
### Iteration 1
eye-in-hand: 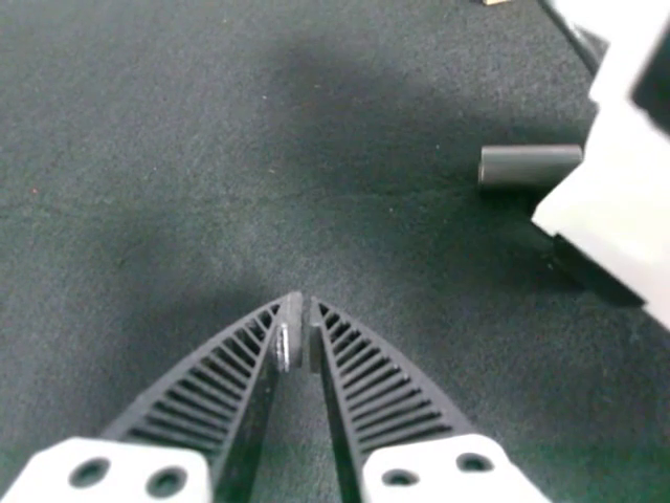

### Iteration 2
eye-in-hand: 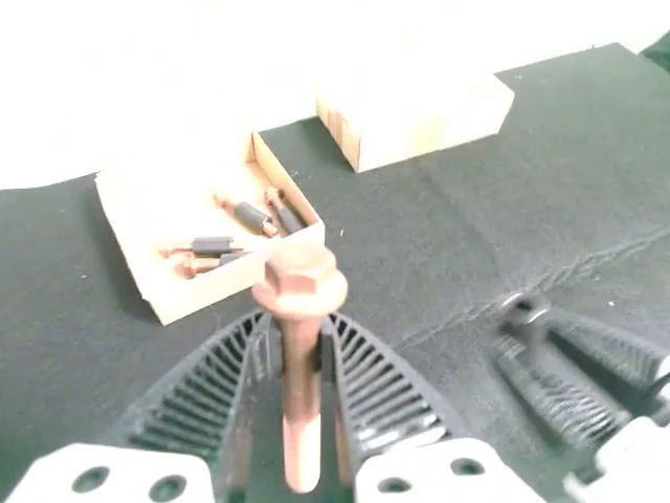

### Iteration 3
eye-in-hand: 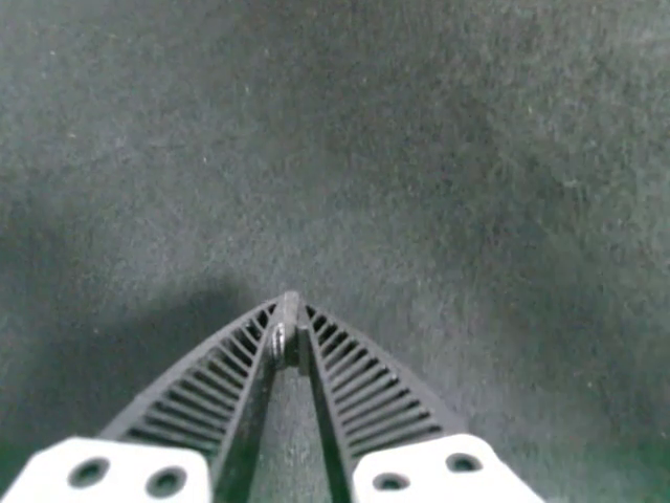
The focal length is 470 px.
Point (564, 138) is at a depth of 17 cm.
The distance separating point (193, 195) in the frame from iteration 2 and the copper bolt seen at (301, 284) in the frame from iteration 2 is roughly 39 cm.
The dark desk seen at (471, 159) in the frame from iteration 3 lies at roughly 17 cm from the camera.
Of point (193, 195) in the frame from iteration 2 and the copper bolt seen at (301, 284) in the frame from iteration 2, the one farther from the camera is point (193, 195) in the frame from iteration 2.
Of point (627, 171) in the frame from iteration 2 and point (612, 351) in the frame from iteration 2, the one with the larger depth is point (627, 171) in the frame from iteration 2.
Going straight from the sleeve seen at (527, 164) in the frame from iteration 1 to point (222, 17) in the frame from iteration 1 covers 19 cm.
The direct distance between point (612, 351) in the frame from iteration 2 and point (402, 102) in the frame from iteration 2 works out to 39 cm.
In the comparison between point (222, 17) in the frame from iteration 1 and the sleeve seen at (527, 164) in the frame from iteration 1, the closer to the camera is the sleeve seen at (527, 164) in the frame from iteration 1.
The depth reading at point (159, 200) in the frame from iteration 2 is 47 cm.
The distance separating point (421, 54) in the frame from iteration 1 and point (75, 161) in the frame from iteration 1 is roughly 18 cm.
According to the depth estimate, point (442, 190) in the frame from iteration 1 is 19 cm from the camera.
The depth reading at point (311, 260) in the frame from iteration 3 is 17 cm.
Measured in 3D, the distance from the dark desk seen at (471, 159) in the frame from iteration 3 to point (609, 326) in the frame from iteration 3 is 7 cm.
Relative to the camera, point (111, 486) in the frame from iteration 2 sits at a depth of 7 cm.
